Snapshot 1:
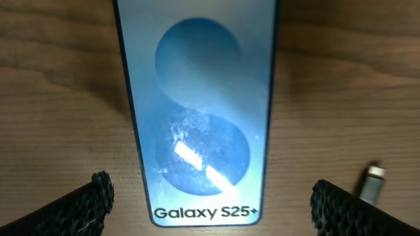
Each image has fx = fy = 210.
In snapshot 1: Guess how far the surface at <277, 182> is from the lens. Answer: roughly 14.3cm
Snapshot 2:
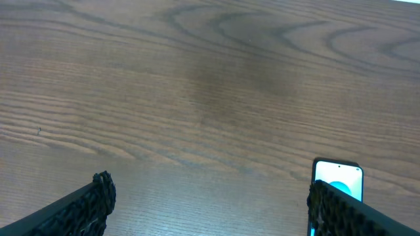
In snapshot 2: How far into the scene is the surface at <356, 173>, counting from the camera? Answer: roughly 32.2cm
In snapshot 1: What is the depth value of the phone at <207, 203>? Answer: roughly 13.6cm
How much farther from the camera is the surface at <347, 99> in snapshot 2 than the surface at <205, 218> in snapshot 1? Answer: 21.6cm
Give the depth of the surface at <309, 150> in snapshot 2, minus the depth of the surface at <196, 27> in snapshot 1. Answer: 24.2cm
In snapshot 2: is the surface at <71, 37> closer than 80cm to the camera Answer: yes
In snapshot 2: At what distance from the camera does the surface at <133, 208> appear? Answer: roughly 31.6cm
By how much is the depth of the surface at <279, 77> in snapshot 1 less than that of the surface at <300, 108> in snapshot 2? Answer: 23.5cm
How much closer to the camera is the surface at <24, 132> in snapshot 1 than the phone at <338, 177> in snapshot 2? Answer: 19.7cm
